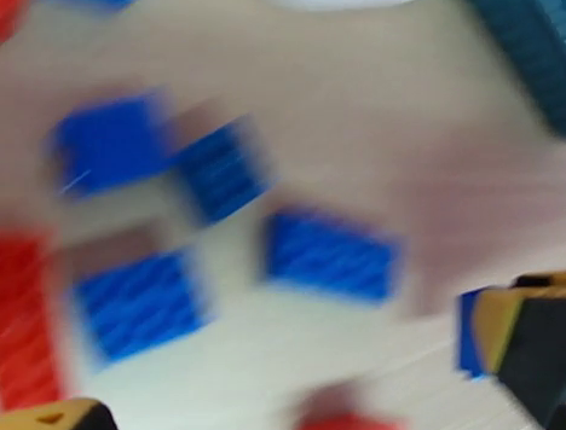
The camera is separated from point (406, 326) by 26.6 centimetres.
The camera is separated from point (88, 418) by 8.7 centimetres.
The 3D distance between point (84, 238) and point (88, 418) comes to 11.0 centimetres.
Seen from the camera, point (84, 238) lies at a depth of 18.5 centimetres.
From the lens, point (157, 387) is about 19.2 centimetres away.
